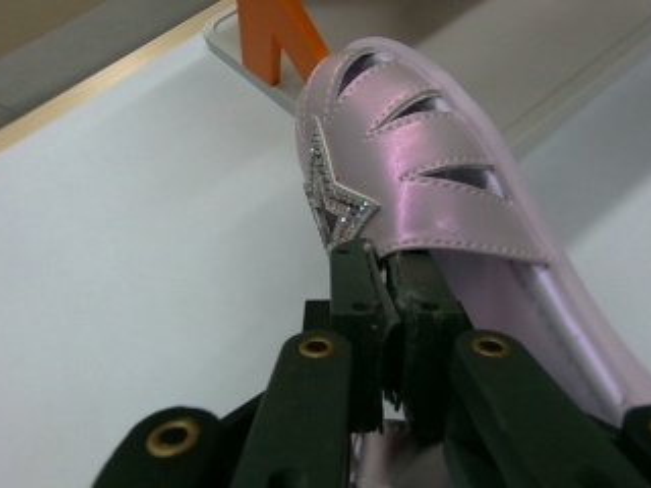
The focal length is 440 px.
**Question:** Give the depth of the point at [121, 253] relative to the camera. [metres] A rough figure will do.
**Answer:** That's 0.24 metres.

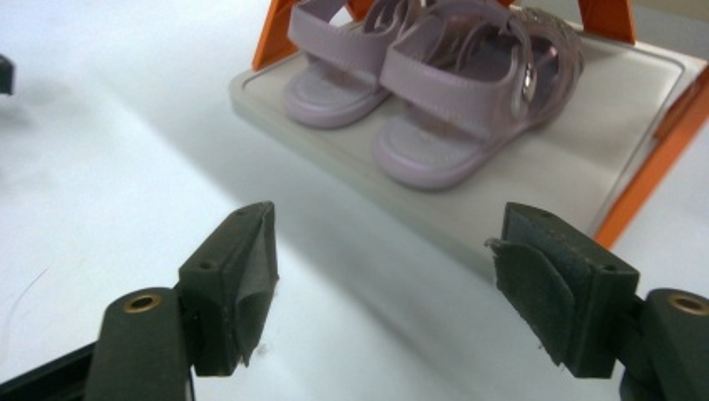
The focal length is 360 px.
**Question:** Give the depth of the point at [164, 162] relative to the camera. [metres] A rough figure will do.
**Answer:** That's 0.21 metres.

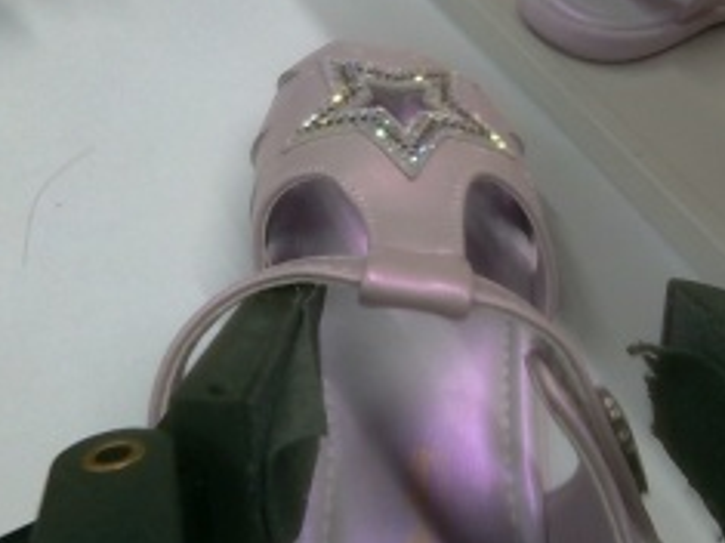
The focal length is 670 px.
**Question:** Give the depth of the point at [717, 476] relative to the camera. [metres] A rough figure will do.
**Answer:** That's 0.08 metres.

